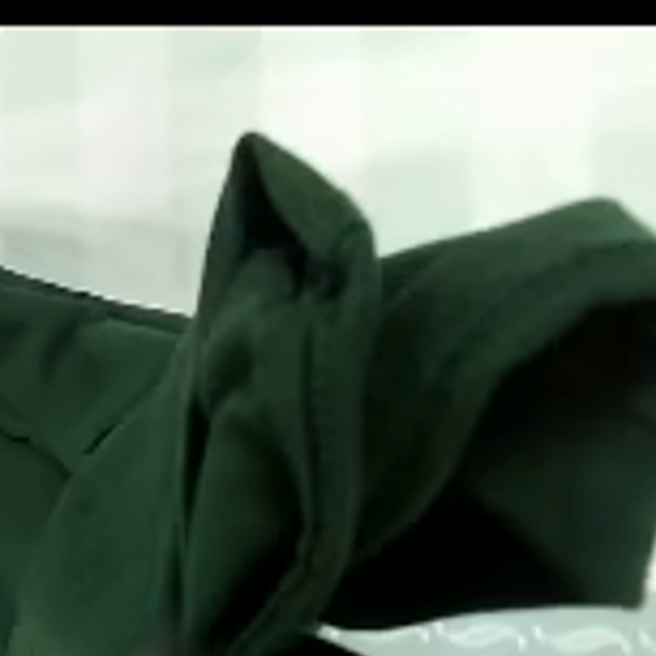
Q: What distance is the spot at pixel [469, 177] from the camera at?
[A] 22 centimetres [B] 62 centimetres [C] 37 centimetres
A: [C]
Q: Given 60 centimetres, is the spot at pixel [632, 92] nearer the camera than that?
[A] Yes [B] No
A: [A]
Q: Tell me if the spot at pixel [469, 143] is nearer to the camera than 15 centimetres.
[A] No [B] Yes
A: [A]
